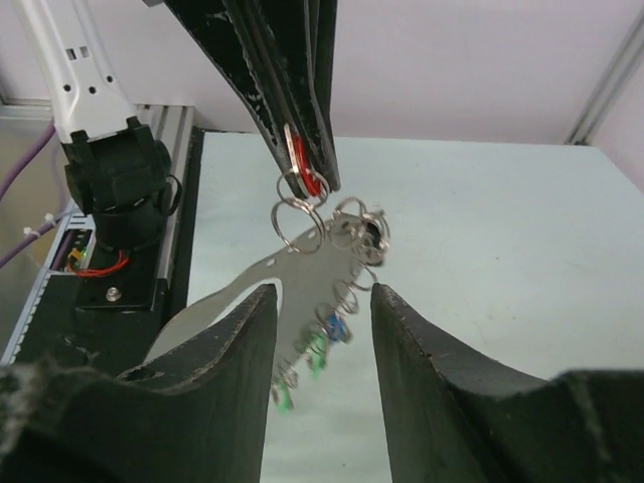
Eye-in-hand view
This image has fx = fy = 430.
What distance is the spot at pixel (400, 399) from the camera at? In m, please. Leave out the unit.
0.090
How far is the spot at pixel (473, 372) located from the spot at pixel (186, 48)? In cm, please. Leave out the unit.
70.2
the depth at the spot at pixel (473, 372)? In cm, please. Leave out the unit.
7.3
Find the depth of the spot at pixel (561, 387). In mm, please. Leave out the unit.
35
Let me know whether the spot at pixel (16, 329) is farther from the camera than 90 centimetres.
no
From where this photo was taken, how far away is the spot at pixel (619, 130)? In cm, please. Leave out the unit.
76.0
